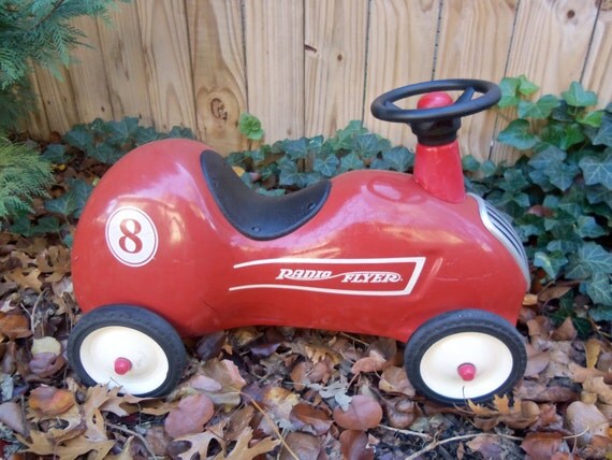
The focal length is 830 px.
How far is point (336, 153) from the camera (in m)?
1.495
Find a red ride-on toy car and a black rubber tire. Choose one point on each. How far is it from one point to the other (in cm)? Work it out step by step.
Red ride-on toy car: at (303, 260), depth ≈ 109.1 cm
Black rubber tire: at (456, 328), depth ≈ 109.1 cm
Difference in the image plane ≈ 21.9 cm
Depth difference = 109.1 - 109.1 = 0.0 cm
Distance = √(difference in the image plane² + depth difference²) = √(21.9² + 0.0²) = 21.9 cm
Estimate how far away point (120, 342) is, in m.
1.125
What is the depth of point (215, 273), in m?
1.105
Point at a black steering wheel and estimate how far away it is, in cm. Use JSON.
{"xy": [437, 116], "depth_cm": 101.3}
